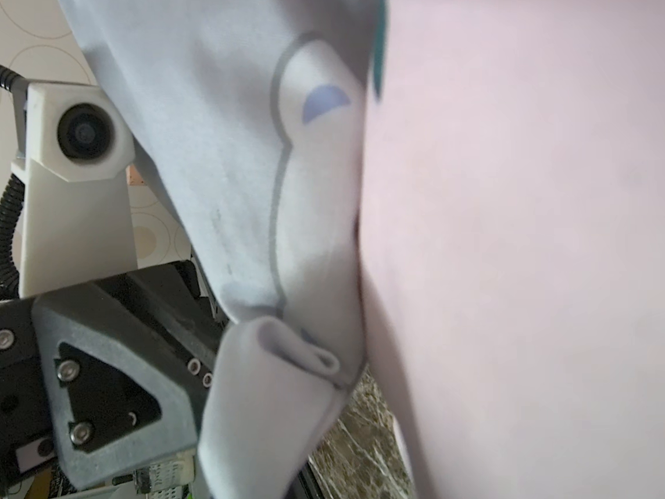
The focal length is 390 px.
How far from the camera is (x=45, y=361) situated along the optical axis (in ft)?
0.42

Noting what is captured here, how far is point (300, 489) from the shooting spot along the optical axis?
0.31 meters

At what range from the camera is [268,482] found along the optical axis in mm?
72

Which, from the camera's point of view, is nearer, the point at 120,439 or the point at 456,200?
the point at 456,200

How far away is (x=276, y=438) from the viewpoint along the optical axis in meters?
0.08

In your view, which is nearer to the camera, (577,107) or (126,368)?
(577,107)

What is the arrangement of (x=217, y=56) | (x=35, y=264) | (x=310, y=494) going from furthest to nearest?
(x=310, y=494), (x=35, y=264), (x=217, y=56)

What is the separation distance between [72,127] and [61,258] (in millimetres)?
52

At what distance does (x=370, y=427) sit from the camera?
23.3cm

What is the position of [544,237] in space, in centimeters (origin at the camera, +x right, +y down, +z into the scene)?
(2.3, -0.1, 5.0)

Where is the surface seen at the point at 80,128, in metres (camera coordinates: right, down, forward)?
(-0.097, -0.043, 0.134)

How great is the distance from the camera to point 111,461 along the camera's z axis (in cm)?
11.7

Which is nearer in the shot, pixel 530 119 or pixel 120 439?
pixel 530 119

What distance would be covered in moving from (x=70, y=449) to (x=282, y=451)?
102mm

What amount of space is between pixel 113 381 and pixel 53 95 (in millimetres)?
100

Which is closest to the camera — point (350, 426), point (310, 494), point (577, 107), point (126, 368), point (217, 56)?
point (577, 107)

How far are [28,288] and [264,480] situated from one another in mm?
133

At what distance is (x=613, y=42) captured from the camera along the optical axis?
4.6 centimetres

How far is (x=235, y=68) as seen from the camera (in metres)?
0.07

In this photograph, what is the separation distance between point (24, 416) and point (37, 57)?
0.46 m

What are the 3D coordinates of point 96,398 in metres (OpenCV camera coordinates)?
(-0.087, 0.051, 0.130)

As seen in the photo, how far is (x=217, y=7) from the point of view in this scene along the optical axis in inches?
2.79
